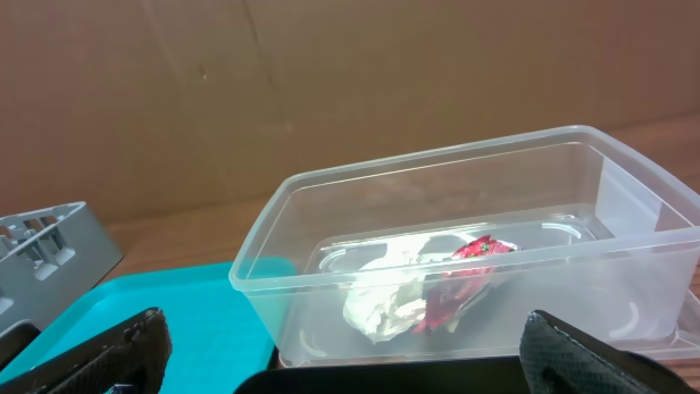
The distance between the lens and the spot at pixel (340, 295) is 264 mm.
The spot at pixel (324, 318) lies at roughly 284 mm from the camera.
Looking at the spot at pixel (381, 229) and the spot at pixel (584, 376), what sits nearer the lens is the spot at pixel (584, 376).
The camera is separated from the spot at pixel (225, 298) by 424 mm.
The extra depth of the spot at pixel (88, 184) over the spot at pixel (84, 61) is 110 mm.
